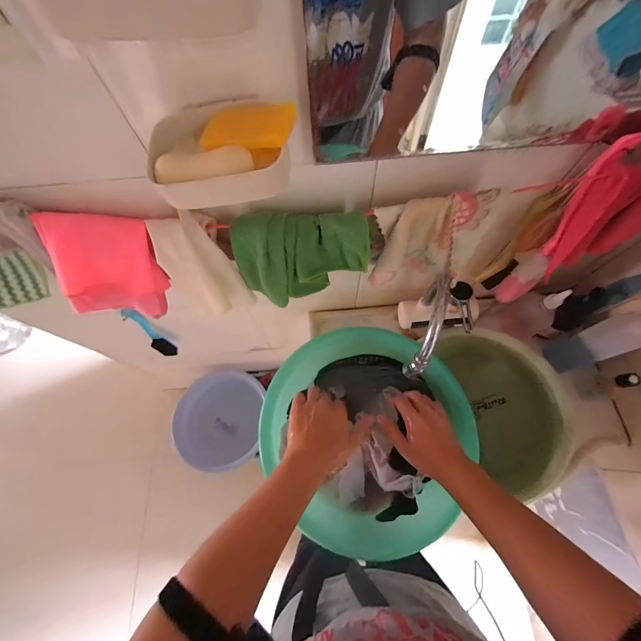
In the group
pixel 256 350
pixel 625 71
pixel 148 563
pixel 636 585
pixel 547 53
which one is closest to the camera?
pixel 625 71

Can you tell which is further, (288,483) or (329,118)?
(329,118)

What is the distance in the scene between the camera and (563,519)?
740 mm

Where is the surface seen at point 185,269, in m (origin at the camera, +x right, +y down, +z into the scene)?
(-0.173, -0.065, 0.376)

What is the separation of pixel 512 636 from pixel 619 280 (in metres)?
0.676

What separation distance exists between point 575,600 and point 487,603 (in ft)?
1.500

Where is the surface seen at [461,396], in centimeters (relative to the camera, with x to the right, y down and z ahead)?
(24.3, 13.2, 50.5)

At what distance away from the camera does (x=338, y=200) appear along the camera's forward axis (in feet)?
1.231

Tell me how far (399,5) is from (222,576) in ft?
3.129

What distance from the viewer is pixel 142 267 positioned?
388 millimetres

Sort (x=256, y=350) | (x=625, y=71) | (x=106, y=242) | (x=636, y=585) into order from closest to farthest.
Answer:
1. (x=106, y=242)
2. (x=625, y=71)
3. (x=636, y=585)
4. (x=256, y=350)

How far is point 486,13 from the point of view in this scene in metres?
1.126

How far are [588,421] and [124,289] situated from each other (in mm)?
867

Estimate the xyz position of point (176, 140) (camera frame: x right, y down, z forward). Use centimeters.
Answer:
(-13.4, -16.7, 27.1)

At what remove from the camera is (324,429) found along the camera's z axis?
419mm

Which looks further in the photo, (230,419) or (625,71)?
(230,419)

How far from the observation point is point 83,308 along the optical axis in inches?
15.37

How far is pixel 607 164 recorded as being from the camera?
32.1cm

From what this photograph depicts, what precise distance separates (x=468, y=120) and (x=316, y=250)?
1576 millimetres

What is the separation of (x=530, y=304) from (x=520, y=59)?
1.873ft

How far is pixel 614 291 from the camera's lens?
55.6 cm

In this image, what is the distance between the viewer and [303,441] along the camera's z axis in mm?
409

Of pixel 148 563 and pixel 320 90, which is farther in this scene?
pixel 148 563
